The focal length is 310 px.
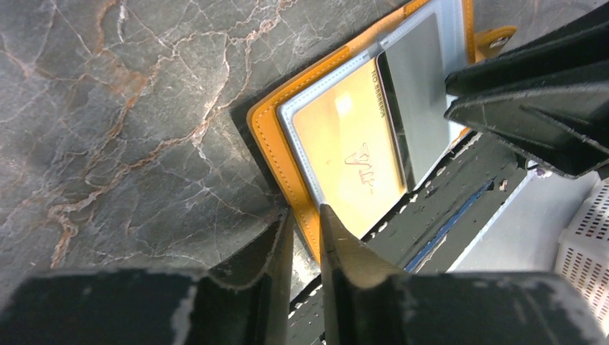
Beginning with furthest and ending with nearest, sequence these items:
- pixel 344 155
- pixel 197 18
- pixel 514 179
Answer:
1. pixel 514 179
2. pixel 344 155
3. pixel 197 18

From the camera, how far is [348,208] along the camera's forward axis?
166 millimetres

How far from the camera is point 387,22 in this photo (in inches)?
5.90

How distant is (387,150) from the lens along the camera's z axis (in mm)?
172

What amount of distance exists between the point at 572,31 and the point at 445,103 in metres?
0.067

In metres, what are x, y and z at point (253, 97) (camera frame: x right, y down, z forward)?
(-0.022, -0.030, 0.123)

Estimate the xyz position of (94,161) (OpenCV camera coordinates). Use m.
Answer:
(-0.068, -0.004, 0.097)

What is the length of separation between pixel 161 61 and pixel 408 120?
127mm

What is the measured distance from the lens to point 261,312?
0.050 metres

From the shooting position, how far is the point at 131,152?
0.338 ft

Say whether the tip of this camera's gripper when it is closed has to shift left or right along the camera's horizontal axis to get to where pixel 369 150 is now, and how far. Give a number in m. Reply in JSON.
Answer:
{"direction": "right", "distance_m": 0.033}

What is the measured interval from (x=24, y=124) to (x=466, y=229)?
30.9 cm

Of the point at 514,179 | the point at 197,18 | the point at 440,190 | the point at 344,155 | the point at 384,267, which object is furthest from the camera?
the point at 514,179

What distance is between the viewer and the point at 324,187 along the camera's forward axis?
0.150m

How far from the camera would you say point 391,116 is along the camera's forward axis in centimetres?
16.4

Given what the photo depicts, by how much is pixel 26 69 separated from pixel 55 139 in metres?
0.019

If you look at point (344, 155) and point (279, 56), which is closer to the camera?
point (279, 56)

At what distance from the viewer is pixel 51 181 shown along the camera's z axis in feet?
0.303

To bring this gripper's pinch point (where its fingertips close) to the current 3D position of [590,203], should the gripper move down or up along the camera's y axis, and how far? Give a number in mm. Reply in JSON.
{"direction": "down", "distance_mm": 37}

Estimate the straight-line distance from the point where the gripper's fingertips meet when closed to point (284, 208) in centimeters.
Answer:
1.0

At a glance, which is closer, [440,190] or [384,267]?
[384,267]

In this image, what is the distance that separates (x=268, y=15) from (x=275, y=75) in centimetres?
2.2

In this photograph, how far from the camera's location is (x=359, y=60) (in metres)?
0.140

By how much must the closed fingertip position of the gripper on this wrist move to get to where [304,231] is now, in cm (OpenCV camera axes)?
(-0.1, 1.0, 0.5)

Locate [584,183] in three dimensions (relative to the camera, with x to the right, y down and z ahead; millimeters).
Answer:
(501, 18, 559)

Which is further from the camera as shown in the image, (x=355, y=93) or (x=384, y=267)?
(x=355, y=93)

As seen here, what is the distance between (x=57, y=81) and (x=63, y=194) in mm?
34
